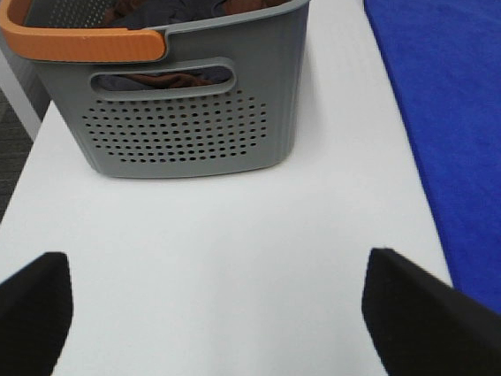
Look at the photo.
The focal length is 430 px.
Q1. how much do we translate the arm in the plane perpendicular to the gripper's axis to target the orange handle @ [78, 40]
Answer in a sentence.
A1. In its own frame, the gripper should go toward the orange handle @ [78, 40] by 9.8 cm left and 4.5 cm up.

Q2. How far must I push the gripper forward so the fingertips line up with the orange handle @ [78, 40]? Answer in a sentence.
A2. Looking down the gripper's axis, the fingertips are behind the orange handle @ [78, 40] by 23.1 cm.

